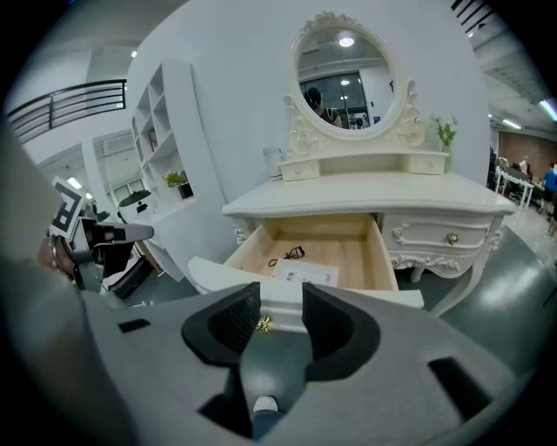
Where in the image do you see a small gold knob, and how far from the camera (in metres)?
262,324, 0.172 m
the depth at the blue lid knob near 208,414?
I don't see any blue lid knob in this image.
